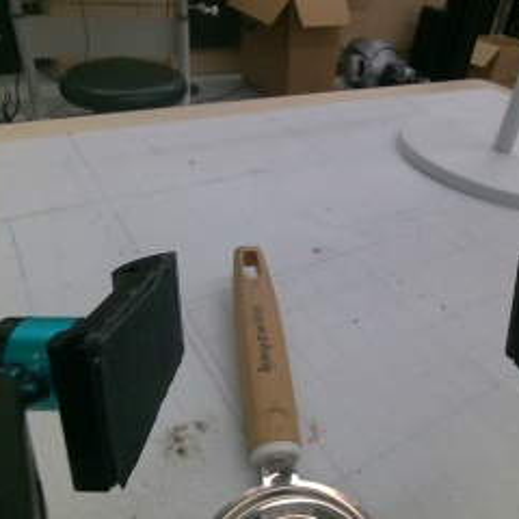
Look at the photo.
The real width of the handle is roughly 0.02 meters.
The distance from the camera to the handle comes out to 0.20 meters.
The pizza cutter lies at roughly 0.18 meters from the camera.
